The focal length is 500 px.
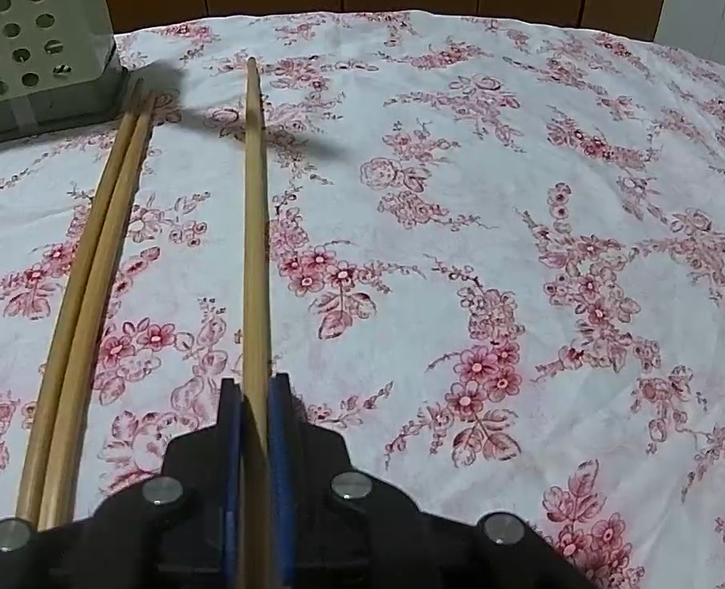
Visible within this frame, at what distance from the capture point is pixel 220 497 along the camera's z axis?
0.076 metres

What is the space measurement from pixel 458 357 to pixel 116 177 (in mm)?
149

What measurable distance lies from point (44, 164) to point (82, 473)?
0.508ft

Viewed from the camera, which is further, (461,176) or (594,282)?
(461,176)

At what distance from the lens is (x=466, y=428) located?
133 mm

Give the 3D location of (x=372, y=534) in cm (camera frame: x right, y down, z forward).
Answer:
(0.3, 3.7, 7.0)

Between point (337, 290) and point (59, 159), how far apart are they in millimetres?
150

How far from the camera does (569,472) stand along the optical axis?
0.126m

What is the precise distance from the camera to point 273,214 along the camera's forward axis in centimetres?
17.8

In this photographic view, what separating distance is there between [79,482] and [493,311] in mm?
135

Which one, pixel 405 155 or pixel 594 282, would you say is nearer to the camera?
pixel 594 282

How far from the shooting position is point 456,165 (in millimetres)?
206

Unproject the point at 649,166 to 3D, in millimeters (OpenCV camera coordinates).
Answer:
(158, -64, 226)

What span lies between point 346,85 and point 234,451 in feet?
0.681

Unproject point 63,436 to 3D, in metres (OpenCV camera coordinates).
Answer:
(-0.080, 0.041, 0.114)

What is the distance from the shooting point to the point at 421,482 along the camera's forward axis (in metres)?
0.122

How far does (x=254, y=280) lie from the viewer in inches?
6.09

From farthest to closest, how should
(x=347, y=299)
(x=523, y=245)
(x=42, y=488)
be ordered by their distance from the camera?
(x=523, y=245) → (x=347, y=299) → (x=42, y=488)

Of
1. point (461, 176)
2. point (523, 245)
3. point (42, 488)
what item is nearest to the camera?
point (42, 488)

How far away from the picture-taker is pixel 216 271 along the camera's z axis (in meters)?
0.159

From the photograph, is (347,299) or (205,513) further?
(347,299)

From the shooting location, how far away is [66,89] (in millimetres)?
194

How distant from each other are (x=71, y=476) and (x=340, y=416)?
76mm
